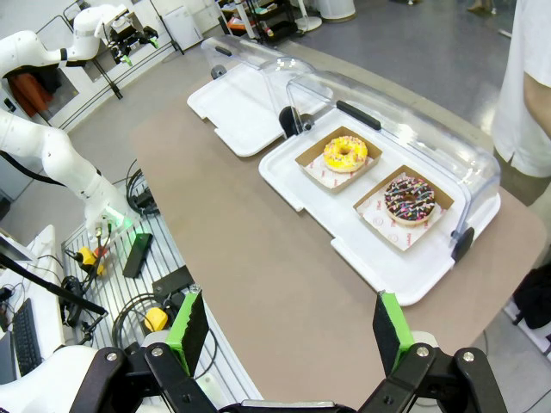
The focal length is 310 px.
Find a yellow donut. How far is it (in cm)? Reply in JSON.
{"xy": [345, 154], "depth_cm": 64.6}
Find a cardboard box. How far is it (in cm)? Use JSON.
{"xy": [308, 159], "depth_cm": 67.7}
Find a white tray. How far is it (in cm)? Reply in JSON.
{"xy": [408, 273], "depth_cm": 47.8}
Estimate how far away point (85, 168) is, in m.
0.85
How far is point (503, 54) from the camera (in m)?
1.95
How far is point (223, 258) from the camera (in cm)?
62.5
